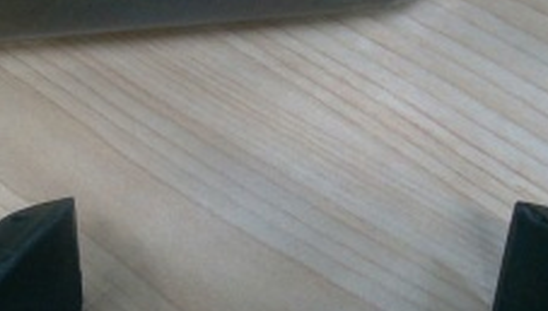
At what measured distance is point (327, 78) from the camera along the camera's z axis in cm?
13.4

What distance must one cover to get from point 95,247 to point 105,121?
3.2 cm

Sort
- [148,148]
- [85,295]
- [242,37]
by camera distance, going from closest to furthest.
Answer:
[85,295]
[148,148]
[242,37]

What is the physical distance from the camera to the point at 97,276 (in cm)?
10.2

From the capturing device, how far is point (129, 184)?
0.375 feet

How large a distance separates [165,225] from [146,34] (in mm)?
56

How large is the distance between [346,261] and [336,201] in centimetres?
1.4

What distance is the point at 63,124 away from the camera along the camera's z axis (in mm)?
122

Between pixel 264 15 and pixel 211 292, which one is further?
pixel 264 15

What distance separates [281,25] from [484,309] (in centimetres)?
8.6

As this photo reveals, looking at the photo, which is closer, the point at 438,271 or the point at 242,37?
the point at 438,271

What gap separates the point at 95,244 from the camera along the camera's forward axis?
0.348ft

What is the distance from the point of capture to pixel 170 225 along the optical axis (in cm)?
10.9

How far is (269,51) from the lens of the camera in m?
0.14

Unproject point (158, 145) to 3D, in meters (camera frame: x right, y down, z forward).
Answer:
(-0.027, -0.002, 0.120)

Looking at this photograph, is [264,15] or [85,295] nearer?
[85,295]

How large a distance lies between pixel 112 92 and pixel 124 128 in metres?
0.01

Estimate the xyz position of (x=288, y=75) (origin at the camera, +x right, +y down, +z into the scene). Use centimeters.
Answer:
(0.3, -2.0, 13.4)

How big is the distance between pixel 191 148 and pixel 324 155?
30mm

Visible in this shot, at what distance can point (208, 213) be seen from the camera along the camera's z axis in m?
0.11

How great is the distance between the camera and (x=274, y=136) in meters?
0.12

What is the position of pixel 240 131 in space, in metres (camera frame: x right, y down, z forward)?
(-0.008, -0.005, 0.124)

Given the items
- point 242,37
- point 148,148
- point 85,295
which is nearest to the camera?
point 85,295
